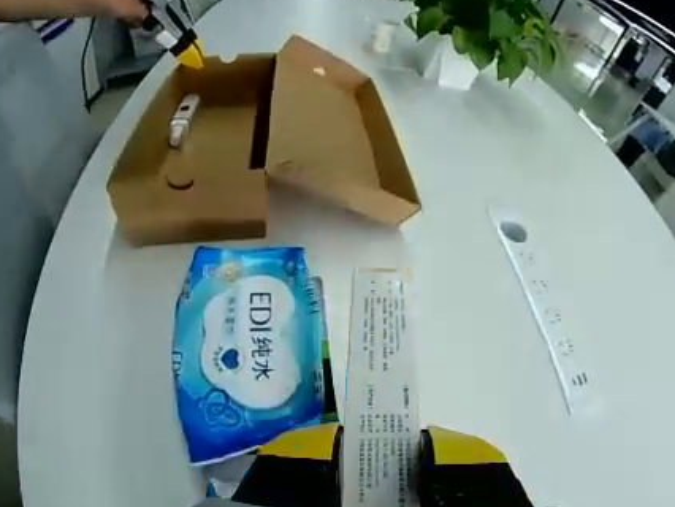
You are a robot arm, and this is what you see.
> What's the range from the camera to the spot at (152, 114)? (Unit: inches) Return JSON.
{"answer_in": 13.4}
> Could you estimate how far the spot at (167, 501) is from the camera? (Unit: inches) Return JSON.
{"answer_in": 7.1}
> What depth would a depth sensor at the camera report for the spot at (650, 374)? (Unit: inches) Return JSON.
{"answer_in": 11.3}
